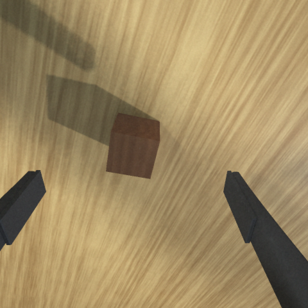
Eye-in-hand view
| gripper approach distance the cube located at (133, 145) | 3.1 cm |
